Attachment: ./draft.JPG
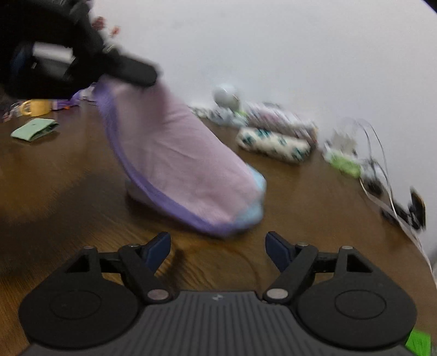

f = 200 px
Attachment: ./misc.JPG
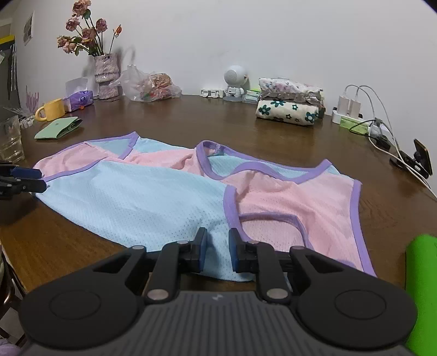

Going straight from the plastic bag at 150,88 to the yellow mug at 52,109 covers 18 inches.
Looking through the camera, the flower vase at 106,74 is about 31 inches away.
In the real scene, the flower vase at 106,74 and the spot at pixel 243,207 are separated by 40 inches, point to point.
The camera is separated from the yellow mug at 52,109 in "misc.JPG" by 23 inches.
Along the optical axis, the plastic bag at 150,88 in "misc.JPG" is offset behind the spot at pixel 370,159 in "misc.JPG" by 13 inches.
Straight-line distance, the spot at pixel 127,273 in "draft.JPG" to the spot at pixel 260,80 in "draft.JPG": 27 inches.
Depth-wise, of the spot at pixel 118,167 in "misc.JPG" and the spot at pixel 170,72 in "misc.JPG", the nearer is the spot at pixel 118,167 in "misc.JPG".
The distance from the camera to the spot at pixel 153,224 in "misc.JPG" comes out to 7 inches.
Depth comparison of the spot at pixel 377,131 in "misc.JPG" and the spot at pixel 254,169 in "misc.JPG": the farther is the spot at pixel 377,131 in "misc.JPG".
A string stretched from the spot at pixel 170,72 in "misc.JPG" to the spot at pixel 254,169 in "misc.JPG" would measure 30 inches.
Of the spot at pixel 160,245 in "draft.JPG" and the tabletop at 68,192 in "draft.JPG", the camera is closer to the spot at pixel 160,245 in "draft.JPG".
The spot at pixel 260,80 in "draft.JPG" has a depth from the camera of 24 inches.
